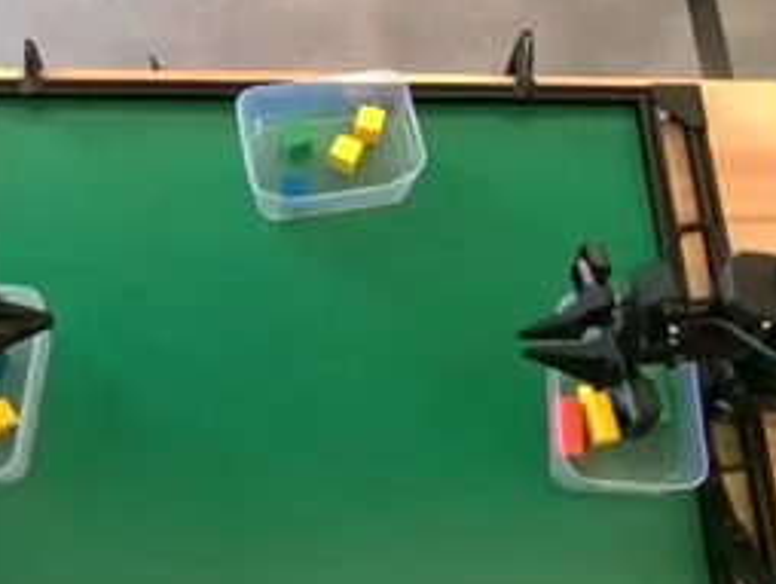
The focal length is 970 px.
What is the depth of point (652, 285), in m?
0.809
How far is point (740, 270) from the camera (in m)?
0.790
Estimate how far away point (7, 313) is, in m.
0.870
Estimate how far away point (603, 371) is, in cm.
84.4
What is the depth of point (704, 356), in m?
0.860
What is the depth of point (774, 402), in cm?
92.5
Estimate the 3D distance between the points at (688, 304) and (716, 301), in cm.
3.9
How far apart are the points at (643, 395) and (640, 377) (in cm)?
1.7
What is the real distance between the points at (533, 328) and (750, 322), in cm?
17.5
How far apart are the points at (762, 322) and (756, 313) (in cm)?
1.5
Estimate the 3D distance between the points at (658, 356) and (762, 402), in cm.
15.4
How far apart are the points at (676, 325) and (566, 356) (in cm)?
9.8
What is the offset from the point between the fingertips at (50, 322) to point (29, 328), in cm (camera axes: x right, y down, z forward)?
-1.6, 0.4, -1.3
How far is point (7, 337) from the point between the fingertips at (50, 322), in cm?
4.0
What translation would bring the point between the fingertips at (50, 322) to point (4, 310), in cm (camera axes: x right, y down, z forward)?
-3.9, -1.2, -1.1
